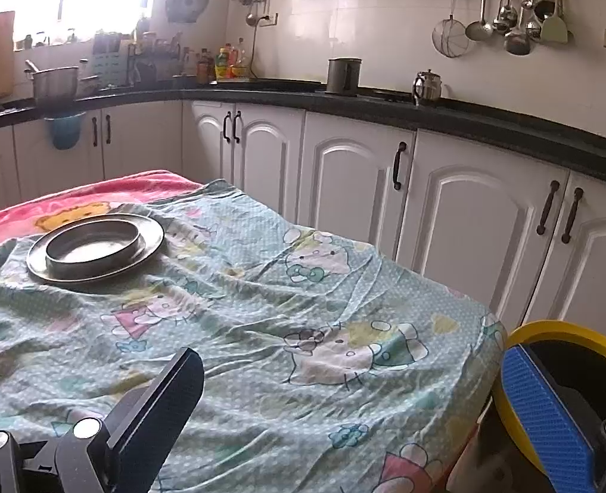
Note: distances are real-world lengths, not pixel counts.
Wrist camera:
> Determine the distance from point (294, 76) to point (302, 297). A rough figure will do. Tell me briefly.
I get 1.73 m.
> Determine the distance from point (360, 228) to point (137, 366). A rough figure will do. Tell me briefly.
I get 0.88 m.
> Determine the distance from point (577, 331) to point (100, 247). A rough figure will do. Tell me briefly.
I get 0.67 m.
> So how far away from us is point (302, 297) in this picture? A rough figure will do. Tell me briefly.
Depth: 0.38 m.
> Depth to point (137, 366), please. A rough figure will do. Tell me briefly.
The camera is 0.26 m from point (137, 366).
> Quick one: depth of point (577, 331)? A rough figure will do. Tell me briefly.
It's 0.39 m away.
